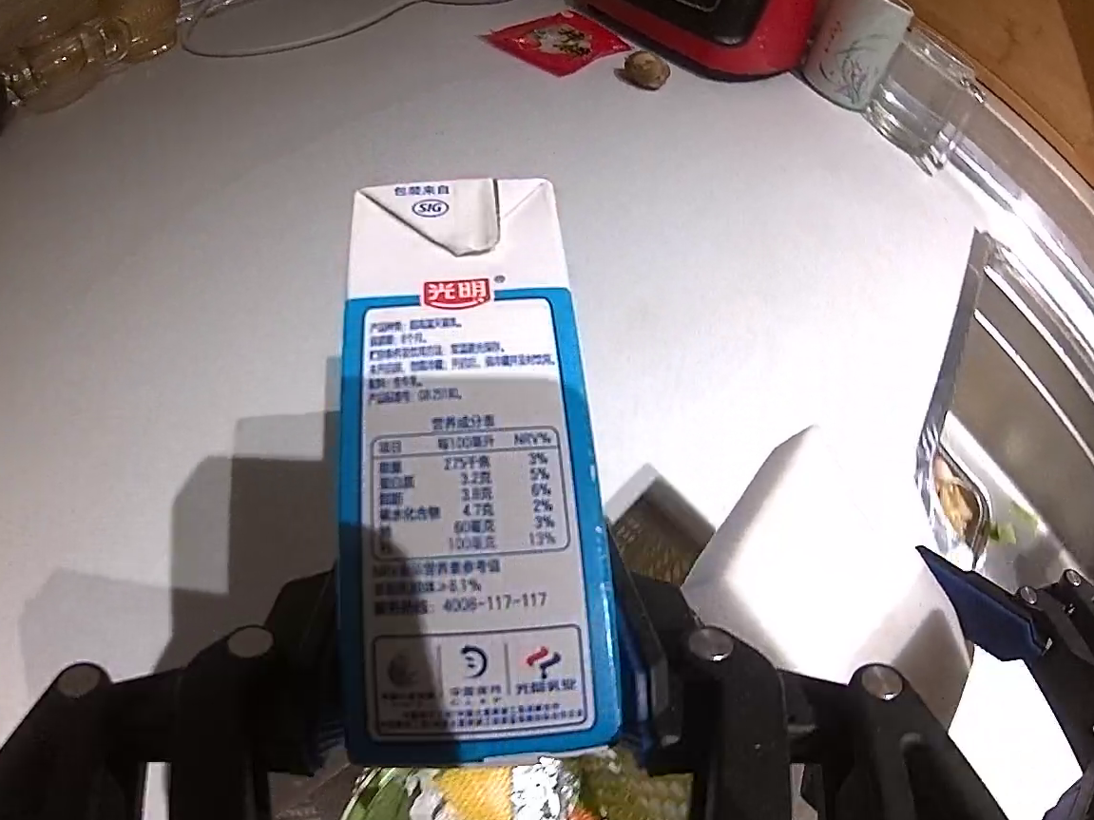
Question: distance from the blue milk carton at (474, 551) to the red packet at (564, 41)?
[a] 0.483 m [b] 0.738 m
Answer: [a]

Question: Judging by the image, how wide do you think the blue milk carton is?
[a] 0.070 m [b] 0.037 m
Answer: [b]

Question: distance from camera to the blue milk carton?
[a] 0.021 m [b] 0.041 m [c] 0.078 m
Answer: [c]

